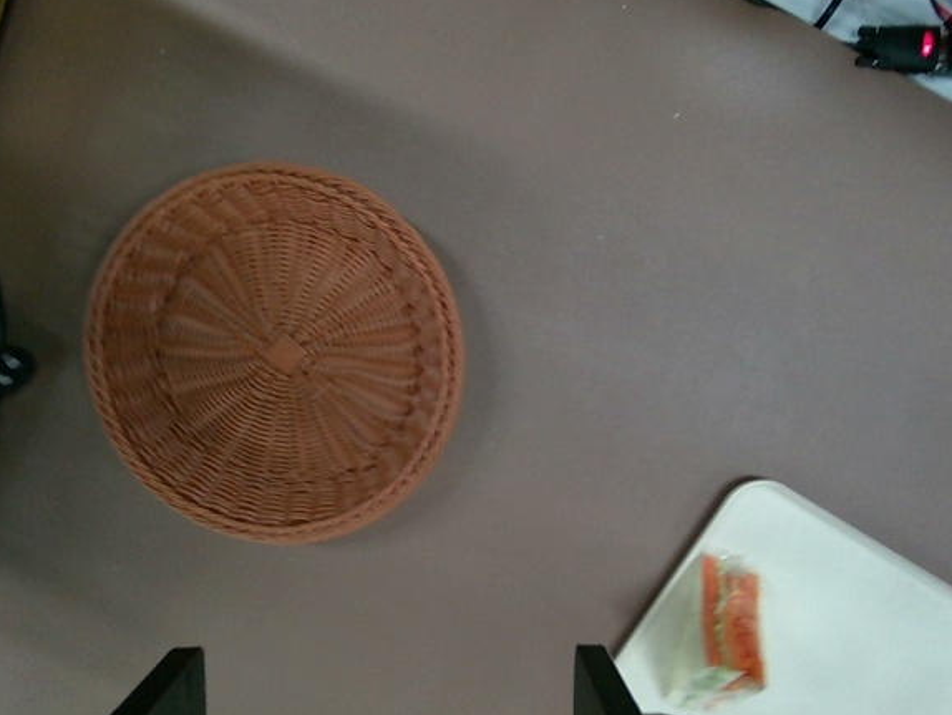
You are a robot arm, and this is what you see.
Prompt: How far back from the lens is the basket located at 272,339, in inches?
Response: 20.8 in

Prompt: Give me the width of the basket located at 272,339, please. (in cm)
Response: 28.8 cm

